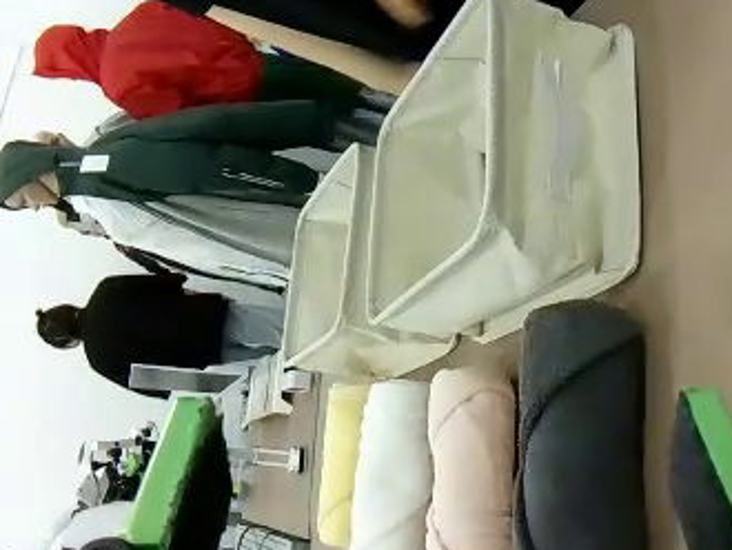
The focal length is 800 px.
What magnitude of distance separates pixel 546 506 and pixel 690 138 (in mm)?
267

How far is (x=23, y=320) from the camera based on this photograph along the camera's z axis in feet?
14.787

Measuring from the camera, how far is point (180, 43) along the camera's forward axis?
2.411 meters

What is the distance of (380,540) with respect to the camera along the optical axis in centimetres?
80.6

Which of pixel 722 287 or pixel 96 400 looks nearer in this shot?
pixel 722 287

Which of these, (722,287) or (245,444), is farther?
(245,444)

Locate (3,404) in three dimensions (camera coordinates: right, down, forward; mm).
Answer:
(-2113, 775, 4316)

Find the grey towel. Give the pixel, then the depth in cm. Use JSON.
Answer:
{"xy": [577, 457], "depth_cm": 48.8}

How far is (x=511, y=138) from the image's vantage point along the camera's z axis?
1.779ft

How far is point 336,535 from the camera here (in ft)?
3.207

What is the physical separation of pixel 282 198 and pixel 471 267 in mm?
1625

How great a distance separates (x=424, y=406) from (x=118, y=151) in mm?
1458

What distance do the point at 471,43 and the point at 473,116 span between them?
14.0 cm

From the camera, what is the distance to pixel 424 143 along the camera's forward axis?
819 millimetres

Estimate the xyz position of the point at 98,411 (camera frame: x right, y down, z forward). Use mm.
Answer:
(-1570, 808, 4497)

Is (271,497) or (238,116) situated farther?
(271,497)

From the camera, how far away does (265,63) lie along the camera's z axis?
96.31 inches

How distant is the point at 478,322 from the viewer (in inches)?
27.97
